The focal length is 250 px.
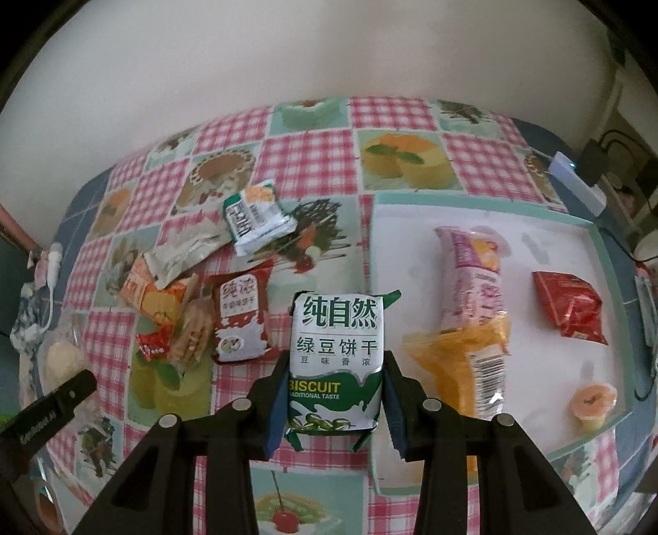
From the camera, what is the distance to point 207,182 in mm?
286

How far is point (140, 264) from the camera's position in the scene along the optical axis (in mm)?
202

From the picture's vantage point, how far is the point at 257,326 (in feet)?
0.572

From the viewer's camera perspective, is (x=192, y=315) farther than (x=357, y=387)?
Yes

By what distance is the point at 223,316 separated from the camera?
7.06 inches

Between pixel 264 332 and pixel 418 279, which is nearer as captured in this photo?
pixel 264 332

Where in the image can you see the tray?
(589,227)

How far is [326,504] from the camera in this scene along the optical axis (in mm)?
136

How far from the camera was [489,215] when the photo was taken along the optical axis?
0.692 ft

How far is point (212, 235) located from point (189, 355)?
0.128 meters

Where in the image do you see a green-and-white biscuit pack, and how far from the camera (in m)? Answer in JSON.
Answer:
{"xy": [337, 354], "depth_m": 0.103}

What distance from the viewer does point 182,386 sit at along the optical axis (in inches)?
7.25

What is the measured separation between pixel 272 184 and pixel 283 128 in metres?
0.139

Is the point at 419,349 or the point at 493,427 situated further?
the point at 419,349

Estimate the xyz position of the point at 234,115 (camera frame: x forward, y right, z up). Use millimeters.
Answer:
(324, -165, 290)

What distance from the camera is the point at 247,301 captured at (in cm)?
18.4

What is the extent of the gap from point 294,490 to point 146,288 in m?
0.211

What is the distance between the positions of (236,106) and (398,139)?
30.2cm

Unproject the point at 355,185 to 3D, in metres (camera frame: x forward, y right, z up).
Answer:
(0.253, 0.024, 0.111)
